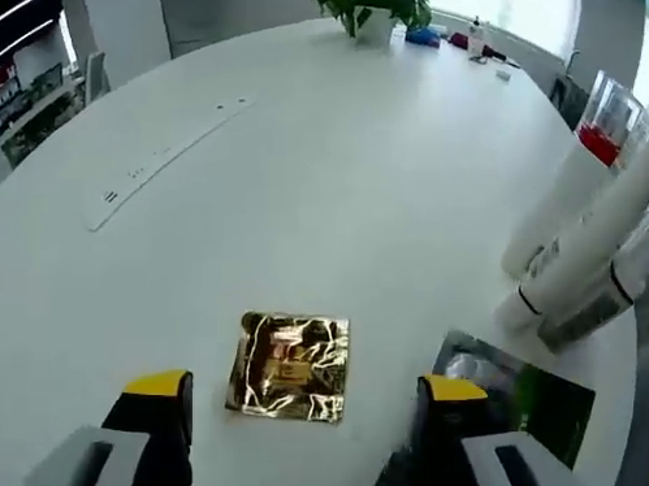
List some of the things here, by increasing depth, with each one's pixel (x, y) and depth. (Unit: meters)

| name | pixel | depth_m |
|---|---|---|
| gold foil packet | [286, 365] | 0.145 |
| blue object | [428, 35] | 0.683 |

